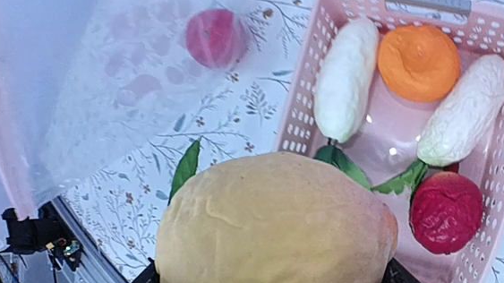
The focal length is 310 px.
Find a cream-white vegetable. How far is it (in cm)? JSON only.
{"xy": [348, 68], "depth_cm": 27.4}
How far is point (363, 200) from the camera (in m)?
0.085
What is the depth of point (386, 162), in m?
0.298
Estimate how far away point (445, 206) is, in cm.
21.5
